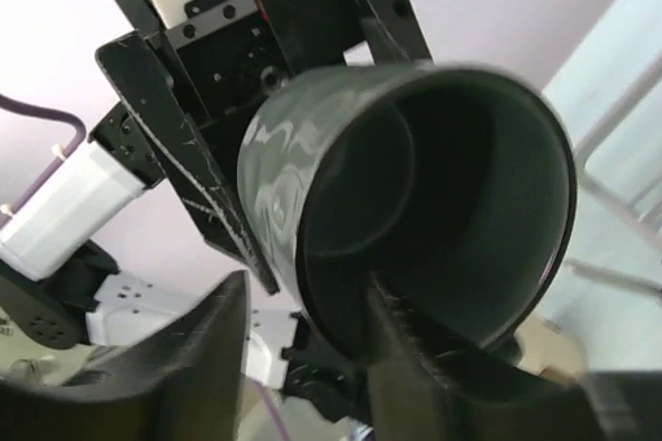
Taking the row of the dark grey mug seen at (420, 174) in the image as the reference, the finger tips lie below it.
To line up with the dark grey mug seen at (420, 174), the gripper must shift right.
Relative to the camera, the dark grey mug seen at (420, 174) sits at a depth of 193 millimetres.
